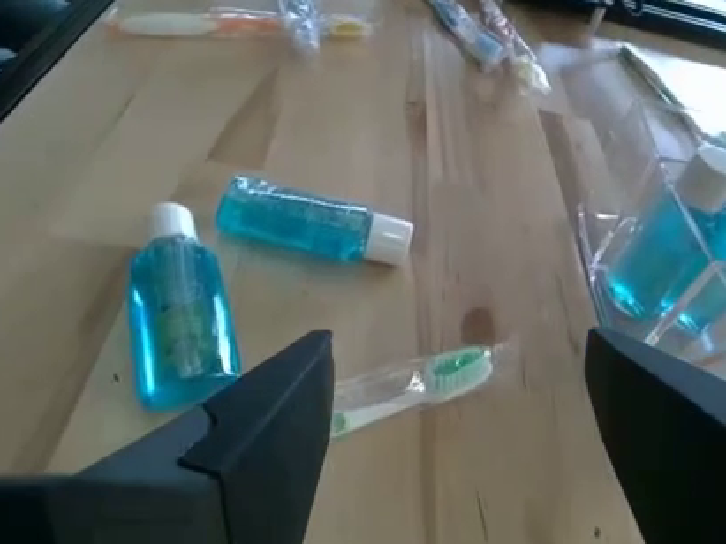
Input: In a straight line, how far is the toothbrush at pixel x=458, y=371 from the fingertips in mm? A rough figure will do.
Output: 123 mm
